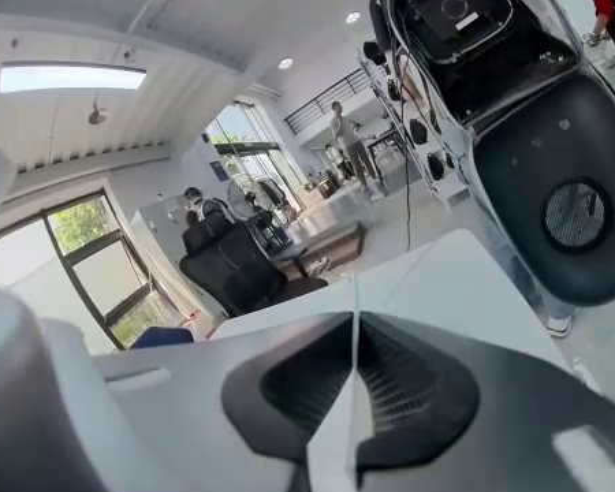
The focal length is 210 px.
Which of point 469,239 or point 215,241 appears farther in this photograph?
point 215,241

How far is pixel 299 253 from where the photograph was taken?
1310 mm

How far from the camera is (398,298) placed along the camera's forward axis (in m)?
0.264

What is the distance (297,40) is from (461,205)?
2.863 m

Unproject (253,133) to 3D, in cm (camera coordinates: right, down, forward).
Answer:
(-141.1, -265.1, 457.2)

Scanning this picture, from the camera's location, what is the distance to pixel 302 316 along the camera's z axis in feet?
1.300

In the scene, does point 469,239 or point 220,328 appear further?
point 220,328

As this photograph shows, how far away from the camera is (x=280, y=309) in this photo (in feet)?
1.576

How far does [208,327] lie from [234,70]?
3134 mm

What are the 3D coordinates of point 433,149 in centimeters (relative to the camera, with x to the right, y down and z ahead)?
(112.2, -86.2, 148.1)

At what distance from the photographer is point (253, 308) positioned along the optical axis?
135.5cm

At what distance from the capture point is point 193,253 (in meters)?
1.287

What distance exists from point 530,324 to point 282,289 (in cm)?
141.8

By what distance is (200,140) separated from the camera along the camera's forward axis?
3.852m

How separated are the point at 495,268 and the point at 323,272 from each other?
87.48 inches

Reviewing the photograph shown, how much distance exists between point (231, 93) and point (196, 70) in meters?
0.618

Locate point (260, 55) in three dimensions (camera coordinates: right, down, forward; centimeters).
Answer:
(-77.1, -242.4, 205.4)

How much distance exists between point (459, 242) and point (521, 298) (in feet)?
0.468

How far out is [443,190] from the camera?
1.663 meters

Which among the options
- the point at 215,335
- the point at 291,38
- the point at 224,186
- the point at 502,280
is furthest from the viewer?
the point at 224,186

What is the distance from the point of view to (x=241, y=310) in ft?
4.312

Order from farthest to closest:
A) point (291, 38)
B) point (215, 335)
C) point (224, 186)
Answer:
point (224, 186) > point (291, 38) > point (215, 335)

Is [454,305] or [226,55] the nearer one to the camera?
[454,305]
